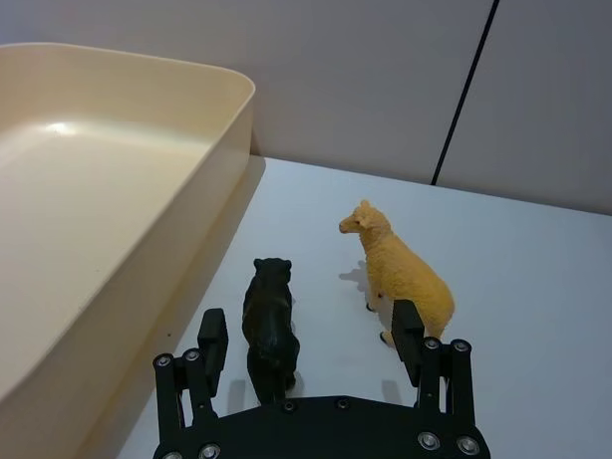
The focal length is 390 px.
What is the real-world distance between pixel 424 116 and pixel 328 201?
10.9 cm

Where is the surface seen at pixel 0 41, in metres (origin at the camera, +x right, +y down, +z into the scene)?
(-0.295, -0.182, 0.374)

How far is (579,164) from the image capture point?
13.21 inches

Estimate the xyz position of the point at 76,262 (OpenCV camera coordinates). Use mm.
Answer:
(-161, 23, 271)

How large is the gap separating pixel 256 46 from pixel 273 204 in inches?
5.24

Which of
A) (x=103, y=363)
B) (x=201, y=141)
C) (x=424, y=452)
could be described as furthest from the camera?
(x=201, y=141)

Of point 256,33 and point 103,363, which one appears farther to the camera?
point 256,33

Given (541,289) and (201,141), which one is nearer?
(541,289)

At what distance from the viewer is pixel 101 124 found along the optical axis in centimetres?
38.7

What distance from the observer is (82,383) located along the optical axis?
0.519 feet

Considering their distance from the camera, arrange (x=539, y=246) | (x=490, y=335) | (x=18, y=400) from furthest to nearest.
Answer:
(x=539, y=246)
(x=490, y=335)
(x=18, y=400)

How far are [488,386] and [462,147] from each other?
0.672 feet

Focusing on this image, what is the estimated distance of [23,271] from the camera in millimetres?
262

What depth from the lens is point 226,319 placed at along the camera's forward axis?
247mm

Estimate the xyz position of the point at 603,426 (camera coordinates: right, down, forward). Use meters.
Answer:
(0.166, 0.110, 0.219)

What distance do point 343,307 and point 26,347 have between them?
192 mm

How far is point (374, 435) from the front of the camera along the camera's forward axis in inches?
4.07

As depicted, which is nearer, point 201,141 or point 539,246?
point 539,246

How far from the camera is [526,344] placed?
256mm

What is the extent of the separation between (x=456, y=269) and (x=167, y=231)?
21.3cm

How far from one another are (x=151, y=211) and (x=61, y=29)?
20.0cm

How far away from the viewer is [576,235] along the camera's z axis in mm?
336

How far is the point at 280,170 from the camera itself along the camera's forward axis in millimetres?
373
